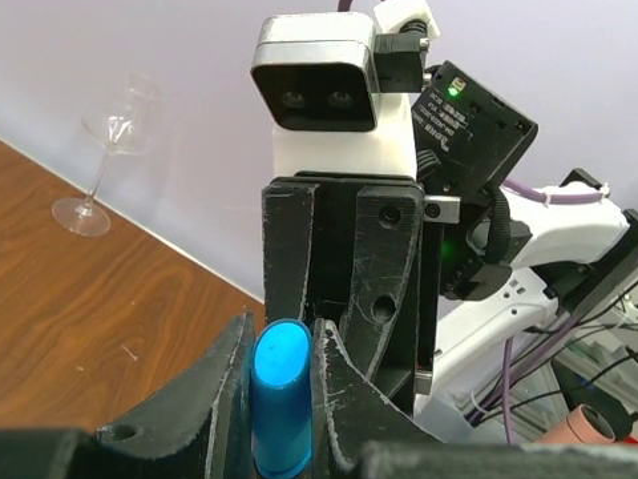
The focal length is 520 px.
Looking at this photo, what's the depth of the point at <481, 241>? Answer: About 315 mm
does the point at <45, 127> exceed 1000 mm in distance from the camera
True or false? Answer: False
I'd like to know the distance between the point at <388, 109> and the point at <425, 365>. Answer: About 108 mm
Which is nearer to the camera, would you say: the point at <28, 3> or the point at <318, 274>? Answer: The point at <318, 274>
Compare the depth of the point at <375, 236> and the point at <425, 365>. Which is farther? Answer: The point at <425, 365>
